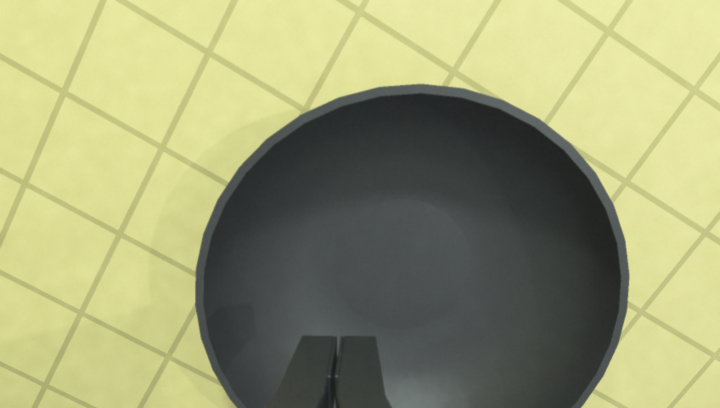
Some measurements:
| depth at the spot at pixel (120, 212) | 0.201 m |
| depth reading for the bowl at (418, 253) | 0.201 m |
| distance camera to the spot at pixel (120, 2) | 0.181 m |
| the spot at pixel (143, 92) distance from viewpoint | 0.189 m |
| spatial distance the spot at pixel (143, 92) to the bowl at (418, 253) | 0.138 m |
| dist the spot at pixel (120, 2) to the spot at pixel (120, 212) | 0.088 m |
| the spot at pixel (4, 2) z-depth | 0.181 m |
